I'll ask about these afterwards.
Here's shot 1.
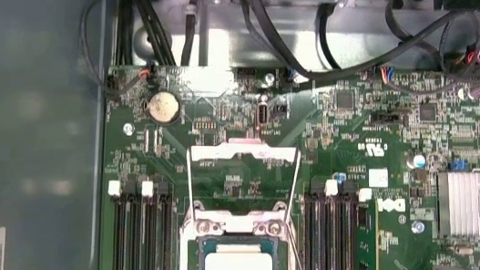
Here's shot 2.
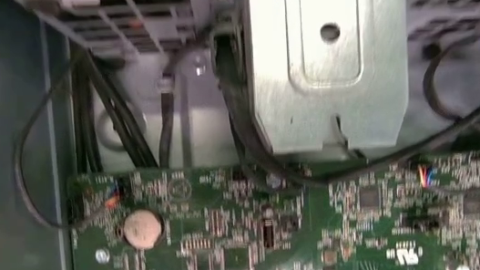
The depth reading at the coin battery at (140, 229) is 7.4 in.
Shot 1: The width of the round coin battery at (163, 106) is 0.9 in.
